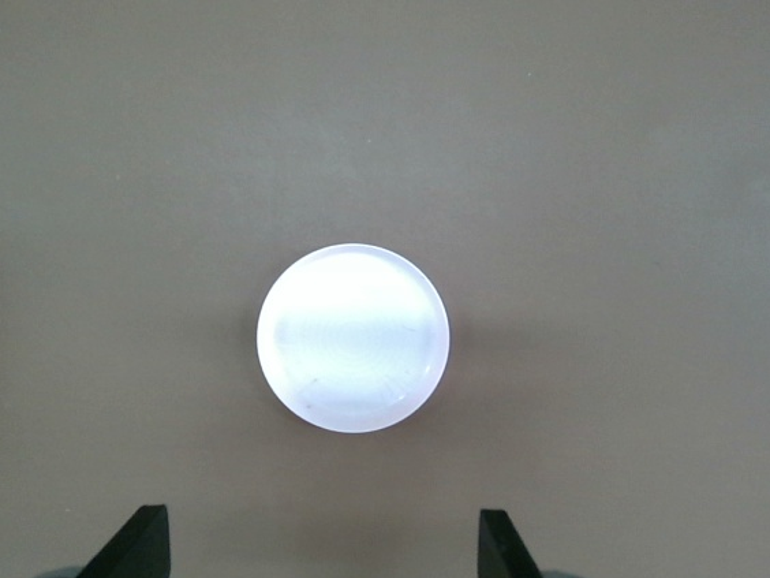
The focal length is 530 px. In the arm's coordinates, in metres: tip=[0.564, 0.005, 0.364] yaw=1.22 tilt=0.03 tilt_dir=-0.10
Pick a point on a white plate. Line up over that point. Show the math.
White plate: pixel (352, 327)
Going straight down, the gripper lands at: (347, 339)
Error right in the image ≈ 0.005 m
Error up in the image ≈ 0.012 m
Image right, in the arm's axes = (cos(yaw), sin(yaw)) = (cos(1.22), sin(1.22)) = (0.344, 0.939)
Image up, in the arm's axes = (-sin(yaw), cos(yaw)) = (-0.939, 0.344)
Move = error right × image right + error up × image up = 0.005 × (0.344, 0.939) + 0.012 × (-0.939, 0.344) = (-0.010, 0.009) m
Target = tip + move = (0.564, 0.005) + (-0.010, 0.009) = (0.554, 0.014) m
Length of the move = √((-0.010)² + 0.009²) = 0.013 m
Lined up to begin with (within 0.02 m)? 0.013 < 0.02, so yes
